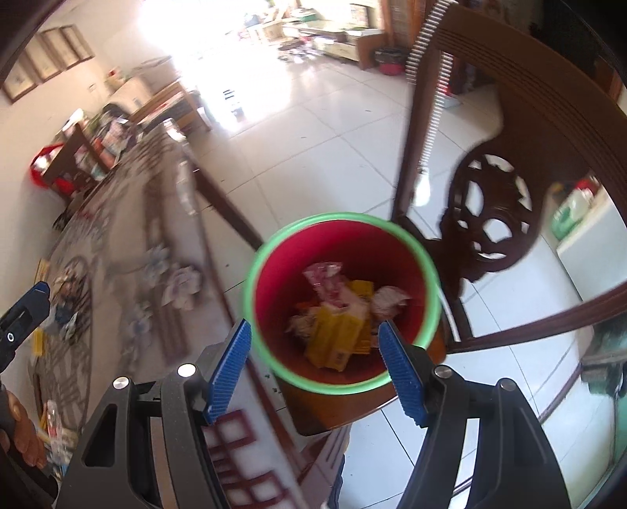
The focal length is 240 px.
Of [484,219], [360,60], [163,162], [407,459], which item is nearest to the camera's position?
[484,219]

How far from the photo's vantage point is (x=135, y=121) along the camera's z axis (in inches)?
52.10

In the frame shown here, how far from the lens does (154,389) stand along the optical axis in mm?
64

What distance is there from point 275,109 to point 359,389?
2046mm

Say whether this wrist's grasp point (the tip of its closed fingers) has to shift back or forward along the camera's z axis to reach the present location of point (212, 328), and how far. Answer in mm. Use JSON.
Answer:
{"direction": "forward", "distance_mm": 112}

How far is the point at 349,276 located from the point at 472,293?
0.741 meters

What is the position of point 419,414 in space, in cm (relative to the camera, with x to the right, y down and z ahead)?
(3.5, 4.9, 6.2)

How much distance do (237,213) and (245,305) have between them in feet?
2.204

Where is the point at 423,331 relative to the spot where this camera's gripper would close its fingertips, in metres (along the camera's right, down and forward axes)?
(0.126, 0.041, 0.122)

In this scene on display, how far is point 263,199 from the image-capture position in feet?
4.161

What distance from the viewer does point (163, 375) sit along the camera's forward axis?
21.6 centimetres

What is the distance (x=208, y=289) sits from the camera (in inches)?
10.81

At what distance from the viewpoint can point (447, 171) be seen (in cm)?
110.6

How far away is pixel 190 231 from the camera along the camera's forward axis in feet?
1.016

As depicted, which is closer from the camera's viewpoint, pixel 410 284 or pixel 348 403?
pixel 410 284

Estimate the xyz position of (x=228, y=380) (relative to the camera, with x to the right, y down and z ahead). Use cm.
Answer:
(-3.3, 4.5, 8.2)

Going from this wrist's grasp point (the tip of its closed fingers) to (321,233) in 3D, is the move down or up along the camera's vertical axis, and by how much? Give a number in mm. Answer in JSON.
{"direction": "up", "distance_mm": 83}

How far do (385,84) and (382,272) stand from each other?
6.479 ft

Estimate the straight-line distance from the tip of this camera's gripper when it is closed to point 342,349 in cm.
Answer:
28.8

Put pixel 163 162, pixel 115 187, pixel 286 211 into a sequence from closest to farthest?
pixel 163 162 → pixel 115 187 → pixel 286 211

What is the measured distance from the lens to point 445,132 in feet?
3.988

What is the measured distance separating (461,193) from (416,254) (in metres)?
0.134

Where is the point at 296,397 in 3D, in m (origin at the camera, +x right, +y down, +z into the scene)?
(-0.040, 0.300, 0.479)

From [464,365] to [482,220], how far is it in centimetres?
75.0

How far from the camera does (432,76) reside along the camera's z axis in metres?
0.236

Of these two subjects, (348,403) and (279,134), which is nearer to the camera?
(348,403)

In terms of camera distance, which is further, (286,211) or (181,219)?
(286,211)
